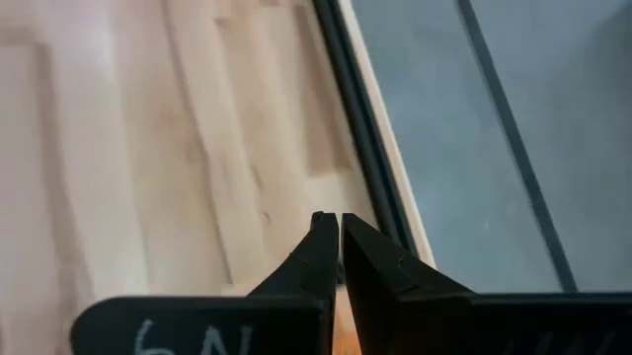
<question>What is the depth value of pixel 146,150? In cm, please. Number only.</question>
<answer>25</answer>
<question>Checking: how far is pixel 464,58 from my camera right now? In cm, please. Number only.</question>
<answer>145</answer>
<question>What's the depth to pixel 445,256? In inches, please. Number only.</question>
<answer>47</answer>
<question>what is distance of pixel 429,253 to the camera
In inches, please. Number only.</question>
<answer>11</answer>
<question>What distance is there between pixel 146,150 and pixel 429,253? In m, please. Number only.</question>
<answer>0.24</answer>
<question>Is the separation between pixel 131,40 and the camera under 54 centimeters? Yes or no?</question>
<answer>Yes</answer>
